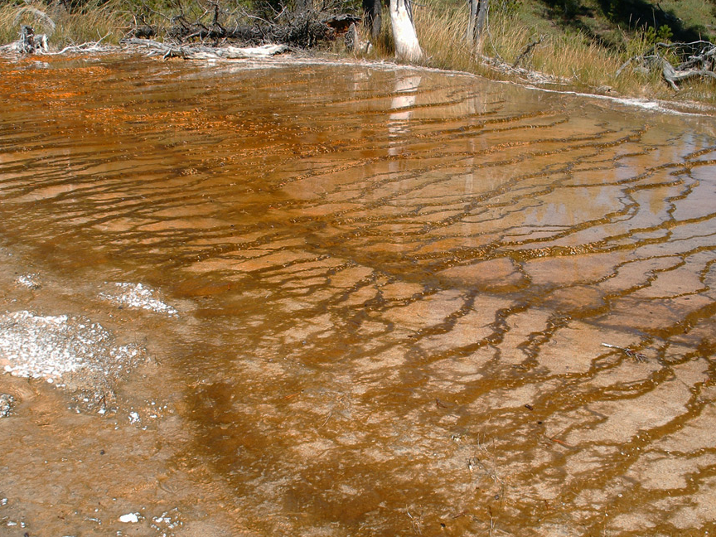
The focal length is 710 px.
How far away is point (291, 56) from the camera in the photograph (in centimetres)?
1170

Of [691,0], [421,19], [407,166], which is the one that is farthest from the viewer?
[691,0]

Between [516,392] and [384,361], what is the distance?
0.51m

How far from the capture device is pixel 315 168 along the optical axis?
5258 mm

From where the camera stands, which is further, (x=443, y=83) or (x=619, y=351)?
(x=443, y=83)

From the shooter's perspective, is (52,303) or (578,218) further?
(578,218)

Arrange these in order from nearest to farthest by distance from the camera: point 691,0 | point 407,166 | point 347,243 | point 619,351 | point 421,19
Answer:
point 619,351
point 347,243
point 407,166
point 421,19
point 691,0

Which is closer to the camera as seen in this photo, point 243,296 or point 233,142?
point 243,296

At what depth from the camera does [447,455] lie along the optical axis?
2244mm

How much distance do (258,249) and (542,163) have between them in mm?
2703

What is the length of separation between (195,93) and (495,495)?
6.99 m

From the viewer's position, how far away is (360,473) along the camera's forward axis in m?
2.17

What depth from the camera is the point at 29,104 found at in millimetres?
7398

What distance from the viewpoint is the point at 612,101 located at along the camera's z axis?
859cm

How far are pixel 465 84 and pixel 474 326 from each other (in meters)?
6.87

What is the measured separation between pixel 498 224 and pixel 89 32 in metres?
11.4

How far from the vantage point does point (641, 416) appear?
2475 millimetres

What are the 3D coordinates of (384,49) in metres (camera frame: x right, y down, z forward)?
(0.44, -3.61, 11.68)

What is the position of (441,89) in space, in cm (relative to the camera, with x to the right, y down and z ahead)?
(103, -221, 880)

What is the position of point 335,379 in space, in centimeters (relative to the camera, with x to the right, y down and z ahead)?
(-8, 41, 264)

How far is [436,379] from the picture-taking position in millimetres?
2657

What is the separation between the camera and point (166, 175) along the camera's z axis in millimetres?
5001

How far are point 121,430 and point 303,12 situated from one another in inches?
447
